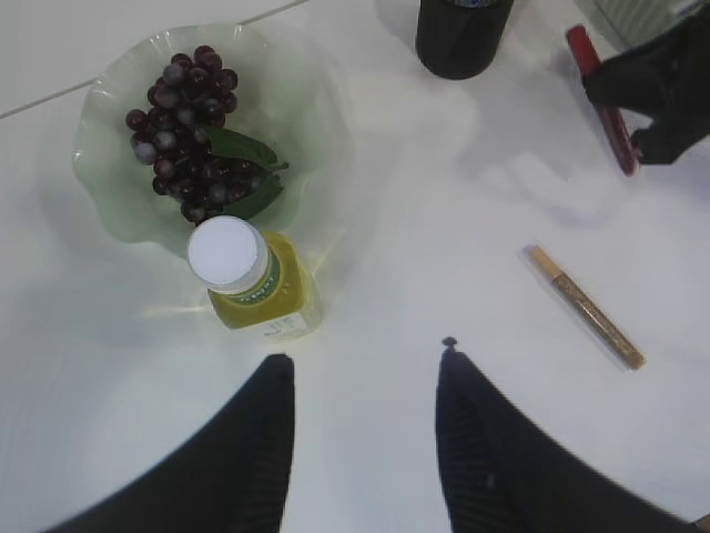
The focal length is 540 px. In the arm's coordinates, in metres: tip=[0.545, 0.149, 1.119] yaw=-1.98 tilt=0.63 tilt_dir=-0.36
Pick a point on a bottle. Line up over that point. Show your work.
Bottle: pixel (249, 281)
Spot straight below the gripper: (373, 392)
Gap right in the image ≈ -0.067 m
Gap up in the image ≈ 0.058 m
Image right, in the arm's axes = (cos(yaw), sin(yaw)) = (cos(-1.98), sin(-1.98)) = (-0.398, -0.917)
Image up, in the arm's axes = (-sin(yaw), cos(yaw)) = (0.917, -0.398)
Move = gap right × image right + gap up × image up = -0.067 × (-0.398, -0.917) + 0.058 × (0.917, -0.398) = (0.080, 0.038) m
New position = tip + move = (0.545, 0.149) + (0.080, 0.038) = (0.625, 0.187) m
Distance to move = √(0.080² + 0.038²) = 0.089 m
Lined up before moving (within 0.02 m)? 0.089 ≥ 0.02, so no
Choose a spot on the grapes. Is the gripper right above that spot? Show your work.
Grapes: pixel (190, 129)
Spot straight below the gripper: (373, 392)
Gap right in the image ≈ -0.157 m
Gap up in the image ≈ 0.217 m
Image right, in the arm's axes = (cos(yaw), sin(yaw)) = (cos(-1.98), sin(-1.98)) = (-0.398, -0.917)
Image up, in the arm's axes = (-sin(yaw), cos(yaw)) = (0.917, -0.398)
Move = gap right × image right + gap up × image up = -0.157 × (-0.398, -0.917) + 0.217 × (0.917, -0.398) = (0.261, 0.058) m
New position = tip + move = (0.545, 0.149) + (0.261, 0.058) = (0.806, 0.207) m
Distance to move = √(0.261² + 0.058²) = 0.267 m
Lined up (within 0.02 m)? 0.267 ≥ 0.02, so no
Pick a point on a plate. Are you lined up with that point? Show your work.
Plate: pixel (102, 188)
Spot straight below the gripper: (373, 392)
Gap right in the image ≈ -0.231 m
Gap up in the image ≈ 0.167 m
Image right, in the arm's axes = (cos(yaw), sin(yaw)) = (cos(-1.98), sin(-1.98)) = (-0.398, -0.917)
Image up, in the arm's axes = (-sin(yaw), cos(yaw)) = (0.917, -0.398)
Move = gap right × image right + gap up × image up = -0.231 × (-0.398, -0.917) + 0.167 × (0.917, -0.398) = (0.245, 0.145) m
New position = tip + move = (0.545, 0.149) + (0.245, 0.145) = (0.790, 0.294) m
Distance to move = √(0.245² + 0.145²) = 0.285 m
Lined up (within 0.02 m)? 0.285 ≥ 0.02, so no
